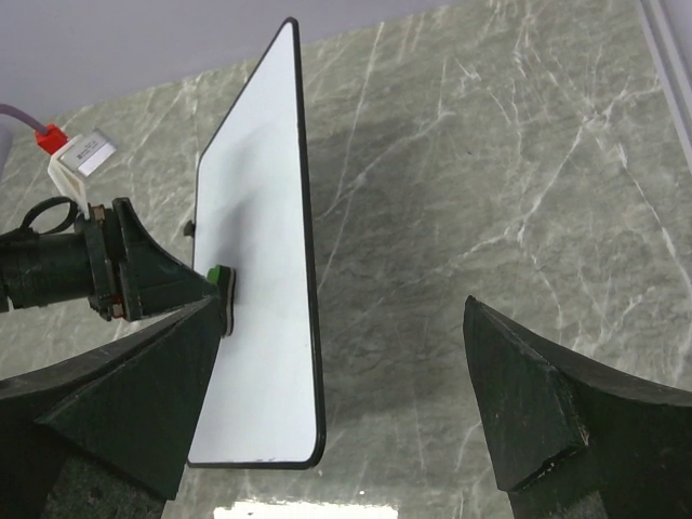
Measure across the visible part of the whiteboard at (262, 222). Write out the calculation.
True size ≈ 41.2 cm
Opposite edges: (256, 466), (267, 50)
Apparent size = √((267 − 256)² + (466 − 50)²) = 416 px
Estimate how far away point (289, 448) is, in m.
0.300
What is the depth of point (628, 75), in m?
0.502
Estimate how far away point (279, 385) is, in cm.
32.5
